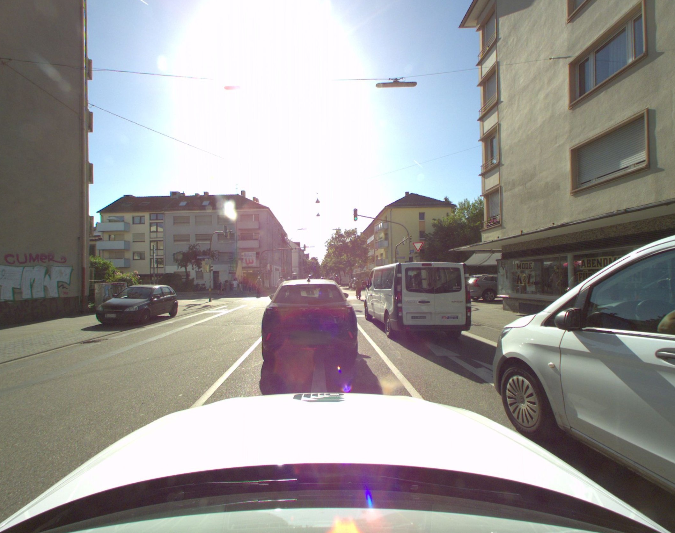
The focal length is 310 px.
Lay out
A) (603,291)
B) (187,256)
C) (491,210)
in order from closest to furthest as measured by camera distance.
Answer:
(603,291), (491,210), (187,256)

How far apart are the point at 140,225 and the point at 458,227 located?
45904mm

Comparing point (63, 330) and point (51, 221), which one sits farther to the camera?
point (51, 221)

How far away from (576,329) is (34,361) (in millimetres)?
8815

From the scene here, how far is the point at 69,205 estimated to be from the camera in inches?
506

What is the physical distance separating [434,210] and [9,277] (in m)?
47.0

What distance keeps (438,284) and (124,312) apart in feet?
34.4

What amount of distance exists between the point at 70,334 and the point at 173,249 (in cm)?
4089

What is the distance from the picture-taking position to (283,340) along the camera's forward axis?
17.6 feet

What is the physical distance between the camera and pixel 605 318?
2.51 m

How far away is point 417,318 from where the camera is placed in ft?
24.3

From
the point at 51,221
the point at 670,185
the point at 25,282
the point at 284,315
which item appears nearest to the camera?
the point at 284,315

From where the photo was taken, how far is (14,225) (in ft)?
33.8

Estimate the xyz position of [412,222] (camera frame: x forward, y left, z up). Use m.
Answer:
(47.98, -11.13, 6.56)

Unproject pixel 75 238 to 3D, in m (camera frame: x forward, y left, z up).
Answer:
(13.15, 11.87, 1.26)

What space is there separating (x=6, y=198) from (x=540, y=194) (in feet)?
62.8

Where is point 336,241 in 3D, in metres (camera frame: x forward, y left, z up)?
(55.59, 0.34, 4.47)

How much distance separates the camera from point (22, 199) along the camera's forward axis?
10695 mm

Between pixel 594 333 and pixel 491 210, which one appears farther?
pixel 491 210

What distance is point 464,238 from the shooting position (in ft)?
130

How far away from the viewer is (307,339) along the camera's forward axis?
5112 millimetres

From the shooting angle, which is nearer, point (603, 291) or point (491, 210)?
point (603, 291)

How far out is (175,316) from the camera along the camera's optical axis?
43.9ft
